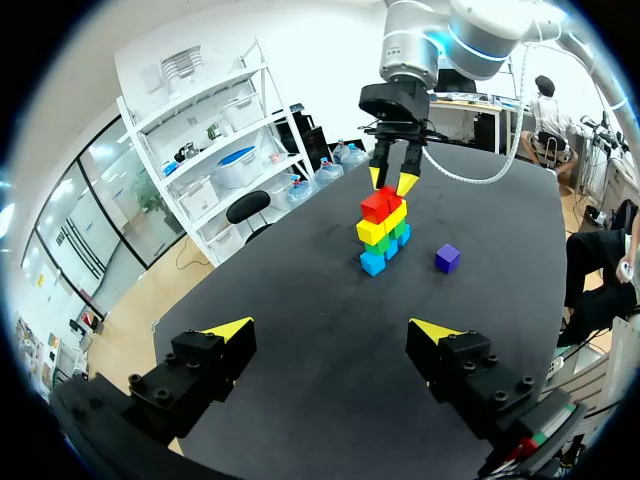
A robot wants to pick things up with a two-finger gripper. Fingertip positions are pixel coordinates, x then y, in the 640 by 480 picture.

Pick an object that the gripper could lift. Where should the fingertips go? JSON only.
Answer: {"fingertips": [[372, 189], [408, 202]]}

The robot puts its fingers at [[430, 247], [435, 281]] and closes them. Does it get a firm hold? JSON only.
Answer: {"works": false, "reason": "slips"}

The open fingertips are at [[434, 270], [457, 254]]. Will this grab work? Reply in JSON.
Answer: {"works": true}

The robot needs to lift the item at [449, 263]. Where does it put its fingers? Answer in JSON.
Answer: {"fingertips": [[431, 255], [463, 268]]}

